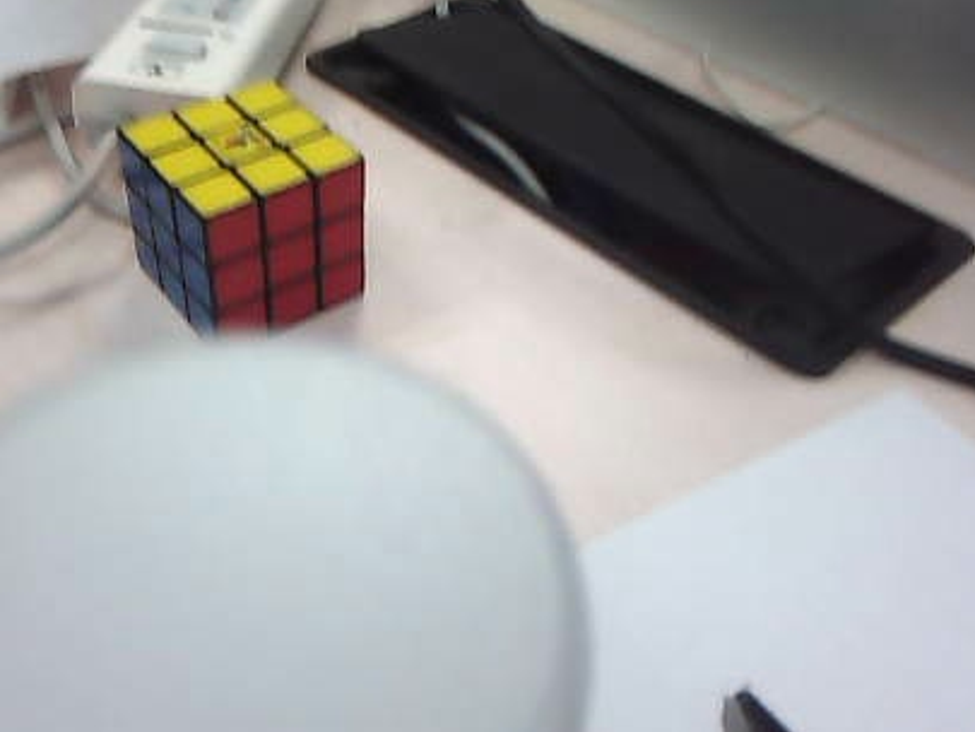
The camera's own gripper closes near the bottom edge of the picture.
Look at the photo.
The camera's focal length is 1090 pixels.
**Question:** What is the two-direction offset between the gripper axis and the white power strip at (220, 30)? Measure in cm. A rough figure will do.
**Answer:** It's 7 cm left and 6 cm down in the gripper's frame.

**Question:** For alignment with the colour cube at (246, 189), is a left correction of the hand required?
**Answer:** Yes

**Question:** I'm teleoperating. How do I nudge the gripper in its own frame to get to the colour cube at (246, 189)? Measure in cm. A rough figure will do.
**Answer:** The TCP reaches the colour cube at (246, 189) after a tool-frame translation of 4 cm left, 6 cm down and 23 cm forward.

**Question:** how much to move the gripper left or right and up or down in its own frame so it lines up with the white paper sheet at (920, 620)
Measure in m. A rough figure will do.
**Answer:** To line the gripper up with the white paper sheet at (920, 620) in its own frame, it should move 0.14 m right and 0.14 m down.

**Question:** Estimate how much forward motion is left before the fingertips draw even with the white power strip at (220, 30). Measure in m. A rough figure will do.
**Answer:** It's 0.35 m.

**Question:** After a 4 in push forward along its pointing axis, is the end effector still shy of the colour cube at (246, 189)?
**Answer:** Yes

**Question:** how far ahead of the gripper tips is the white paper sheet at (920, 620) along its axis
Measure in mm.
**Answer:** 137 mm more.

